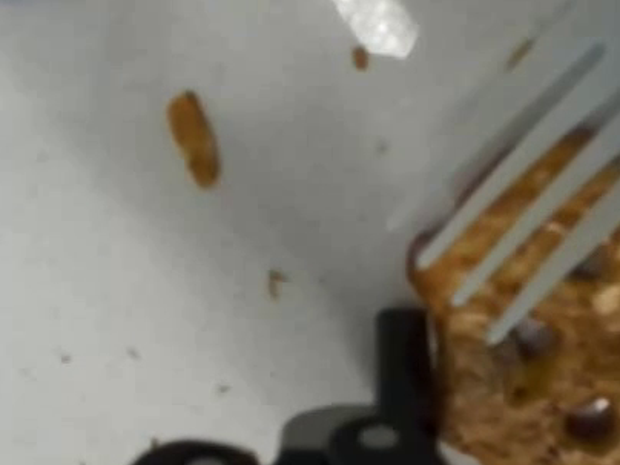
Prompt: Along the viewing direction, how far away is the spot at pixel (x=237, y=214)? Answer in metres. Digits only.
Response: 0.165

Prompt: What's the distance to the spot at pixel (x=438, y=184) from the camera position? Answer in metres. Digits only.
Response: 0.159

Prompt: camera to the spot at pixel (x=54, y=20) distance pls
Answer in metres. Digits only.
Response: 0.159

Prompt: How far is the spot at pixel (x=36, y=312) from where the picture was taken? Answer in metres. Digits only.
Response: 0.175

